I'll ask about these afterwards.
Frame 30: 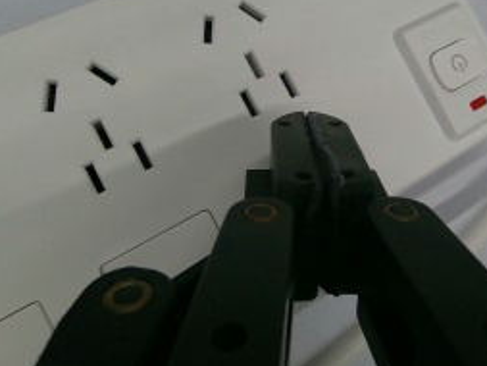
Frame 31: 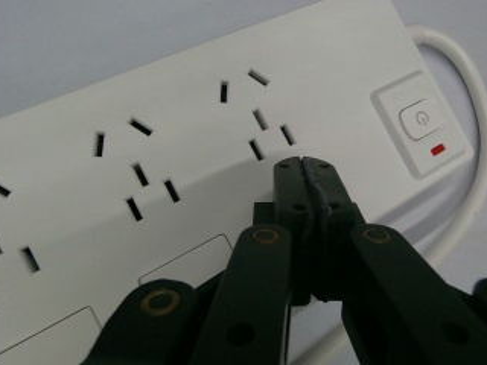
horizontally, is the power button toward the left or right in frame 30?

right

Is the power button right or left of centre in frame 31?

right

